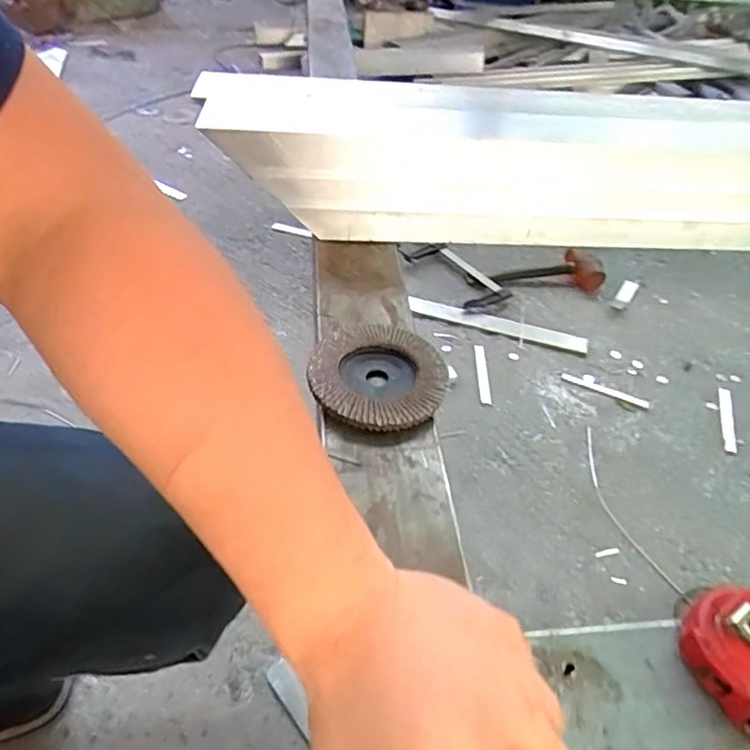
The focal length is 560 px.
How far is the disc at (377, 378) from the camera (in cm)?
39.6
